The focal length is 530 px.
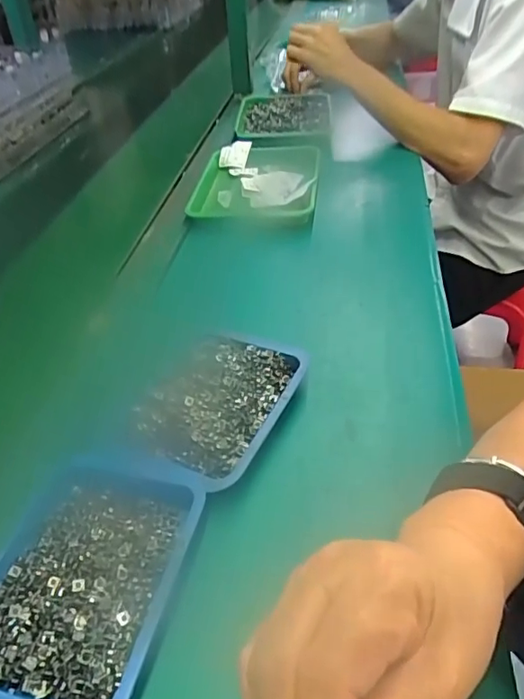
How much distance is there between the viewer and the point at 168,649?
324 mm

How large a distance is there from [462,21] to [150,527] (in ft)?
3.15

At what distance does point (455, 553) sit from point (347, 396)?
22.6 centimetres

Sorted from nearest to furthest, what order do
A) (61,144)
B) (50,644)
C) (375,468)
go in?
1. (50,644)
2. (375,468)
3. (61,144)

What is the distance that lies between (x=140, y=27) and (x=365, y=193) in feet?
4.85

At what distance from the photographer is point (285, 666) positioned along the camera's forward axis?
0.16 meters

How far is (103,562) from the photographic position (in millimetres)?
328

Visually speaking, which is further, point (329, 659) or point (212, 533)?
point (212, 533)

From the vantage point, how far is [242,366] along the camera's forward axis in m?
0.43

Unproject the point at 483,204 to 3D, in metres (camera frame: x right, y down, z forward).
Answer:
(0.443, -0.289, 1.052)

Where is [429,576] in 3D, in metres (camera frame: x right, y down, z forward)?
(0.058, 0.079, 0.183)

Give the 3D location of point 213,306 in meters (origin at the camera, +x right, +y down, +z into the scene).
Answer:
(-0.064, -0.057, 0.699)

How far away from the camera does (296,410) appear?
1.393 ft

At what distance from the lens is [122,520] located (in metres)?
0.35

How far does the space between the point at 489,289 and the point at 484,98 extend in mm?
397

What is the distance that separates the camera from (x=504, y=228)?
100.0cm

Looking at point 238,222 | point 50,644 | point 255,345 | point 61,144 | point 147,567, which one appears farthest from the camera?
point 61,144

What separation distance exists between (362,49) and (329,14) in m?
0.99

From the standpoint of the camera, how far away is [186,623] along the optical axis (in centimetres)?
33.2

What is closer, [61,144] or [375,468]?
[375,468]

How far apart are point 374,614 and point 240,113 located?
0.97 metres

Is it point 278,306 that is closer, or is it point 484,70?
point 278,306

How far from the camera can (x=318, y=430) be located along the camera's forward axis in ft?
1.35
